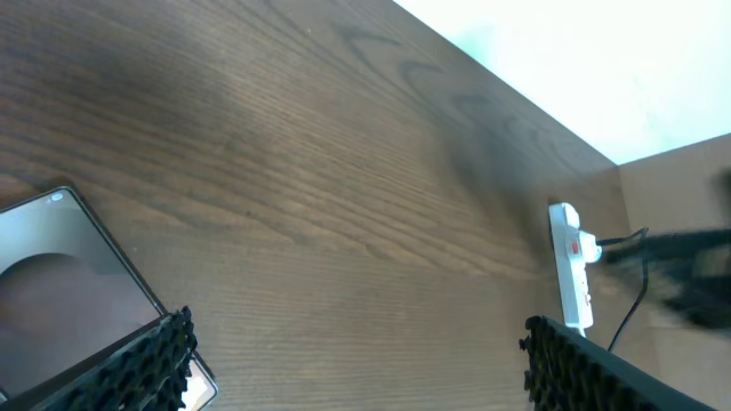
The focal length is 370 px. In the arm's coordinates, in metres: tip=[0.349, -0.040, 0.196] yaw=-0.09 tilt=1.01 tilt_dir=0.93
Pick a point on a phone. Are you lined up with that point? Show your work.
Phone: at (80, 300)
Going straight down, the gripper lands at: (168, 336)
Error right in the picture ~ -0.052 m
Error up in the picture ~ 0.017 m
Picture right, in the arm's axes = (cos(yaw), sin(yaw)) = (cos(-0.09), sin(-0.09)) = (0.996, -0.090)
Picture up, in the arm's axes = (-sin(yaw), cos(yaw)) = (0.090, 0.996)
Move = error right * picture right + error up * picture up = -0.052 * (0.996, -0.090) + 0.017 * (0.090, 0.996) = (-0.050, 0.022) m
Goal = tip + move = (0.349, -0.040) + (-0.050, 0.022) = (0.299, -0.018) m
Length of the move = sqrt((-0.050)**2 + 0.022**2) = 0.055 m
Lined up (within 0.02 m)? 0.055 >= 0.02, so no
